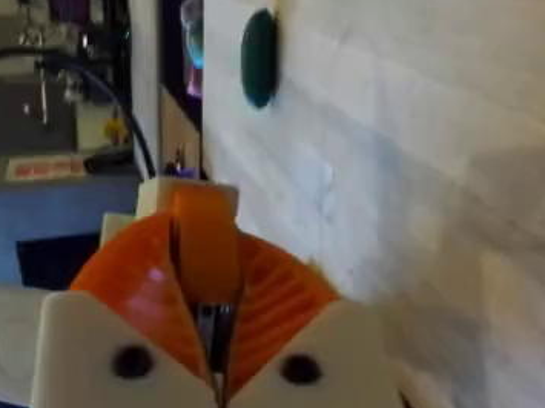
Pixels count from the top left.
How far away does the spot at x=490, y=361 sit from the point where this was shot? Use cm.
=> 29.1cm
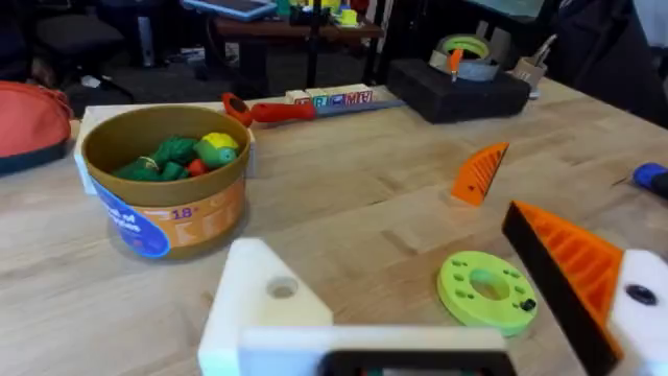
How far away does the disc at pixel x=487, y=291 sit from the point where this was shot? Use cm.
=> 37.0cm
